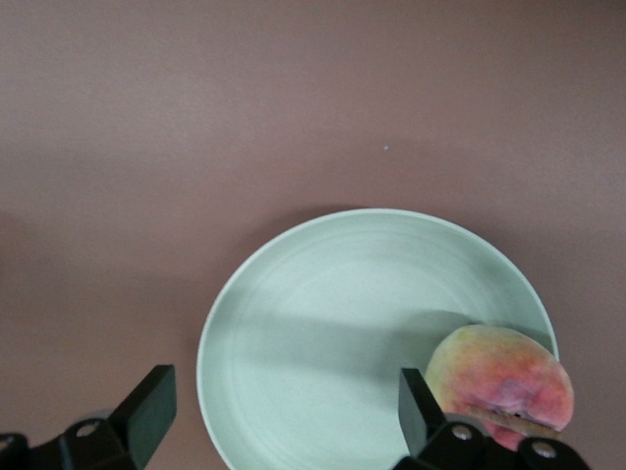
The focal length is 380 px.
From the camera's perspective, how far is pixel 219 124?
0.24 meters

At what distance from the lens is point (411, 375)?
0.14 m

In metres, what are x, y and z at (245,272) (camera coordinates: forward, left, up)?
(0.232, 0.041, -0.023)

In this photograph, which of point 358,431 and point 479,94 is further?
point 358,431

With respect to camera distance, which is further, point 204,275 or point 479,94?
point 204,275

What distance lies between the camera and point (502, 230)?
24.4 centimetres

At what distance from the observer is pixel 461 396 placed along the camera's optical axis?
0.653 ft

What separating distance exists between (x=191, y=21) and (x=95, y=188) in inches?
4.93

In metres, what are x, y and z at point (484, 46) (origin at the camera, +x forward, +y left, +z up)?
(0.228, -0.104, 0.114)

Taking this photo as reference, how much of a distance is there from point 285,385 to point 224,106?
192mm

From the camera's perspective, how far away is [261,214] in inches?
9.91

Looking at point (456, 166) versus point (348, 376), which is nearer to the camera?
point (456, 166)

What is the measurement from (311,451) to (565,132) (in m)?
0.27

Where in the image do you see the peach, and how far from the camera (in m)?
(501,381), 0.192 m

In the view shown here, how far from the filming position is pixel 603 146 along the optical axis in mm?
233

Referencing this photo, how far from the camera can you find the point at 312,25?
0.759ft

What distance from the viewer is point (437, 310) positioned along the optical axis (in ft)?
0.82

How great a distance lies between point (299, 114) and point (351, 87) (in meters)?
0.04
